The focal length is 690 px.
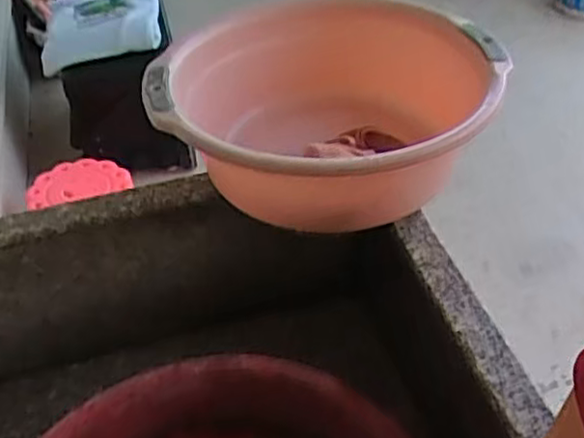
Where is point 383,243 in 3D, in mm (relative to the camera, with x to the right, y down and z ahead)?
(107, 29, 797)

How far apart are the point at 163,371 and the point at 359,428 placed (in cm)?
18.7

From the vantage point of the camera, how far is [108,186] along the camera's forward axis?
1.547 m

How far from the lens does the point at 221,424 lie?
0.635 meters

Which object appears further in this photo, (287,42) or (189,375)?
(287,42)

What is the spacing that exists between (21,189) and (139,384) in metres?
1.097

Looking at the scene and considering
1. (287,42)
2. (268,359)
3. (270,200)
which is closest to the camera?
(270,200)

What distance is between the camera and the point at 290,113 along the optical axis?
2.596ft

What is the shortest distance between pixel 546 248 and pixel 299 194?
1.322 meters

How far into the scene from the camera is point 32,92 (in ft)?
6.238

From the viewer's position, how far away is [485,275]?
1710 millimetres

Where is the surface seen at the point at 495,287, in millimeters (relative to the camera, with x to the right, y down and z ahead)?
(504, 171, 1683)

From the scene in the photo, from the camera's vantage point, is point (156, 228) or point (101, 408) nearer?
point (101, 408)

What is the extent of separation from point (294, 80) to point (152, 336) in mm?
342

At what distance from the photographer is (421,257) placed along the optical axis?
61.8cm

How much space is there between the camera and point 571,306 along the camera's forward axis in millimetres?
1575

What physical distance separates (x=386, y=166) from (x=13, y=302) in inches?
16.67

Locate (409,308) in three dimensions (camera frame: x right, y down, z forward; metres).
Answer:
(0.137, 0.103, 0.793)

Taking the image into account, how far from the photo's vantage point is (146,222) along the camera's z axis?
69.5 cm

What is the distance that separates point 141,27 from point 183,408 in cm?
122.4

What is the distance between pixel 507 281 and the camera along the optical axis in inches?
66.30

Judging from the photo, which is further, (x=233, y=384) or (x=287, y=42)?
(x=287, y=42)

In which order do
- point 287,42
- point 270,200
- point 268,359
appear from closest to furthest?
point 270,200, point 268,359, point 287,42
